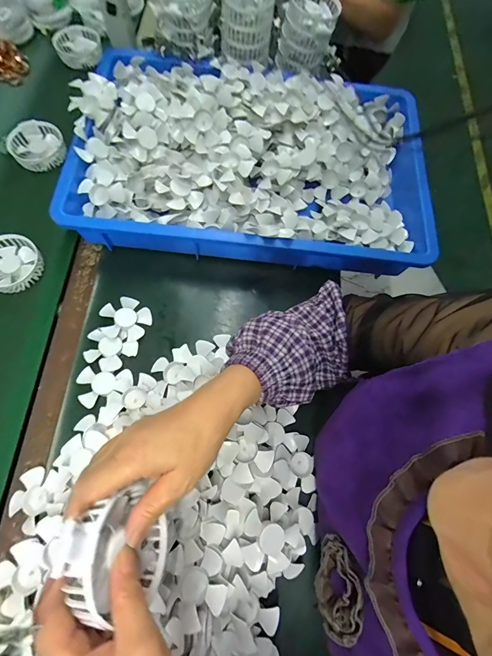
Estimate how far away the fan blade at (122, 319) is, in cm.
47.0
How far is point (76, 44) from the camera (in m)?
0.658
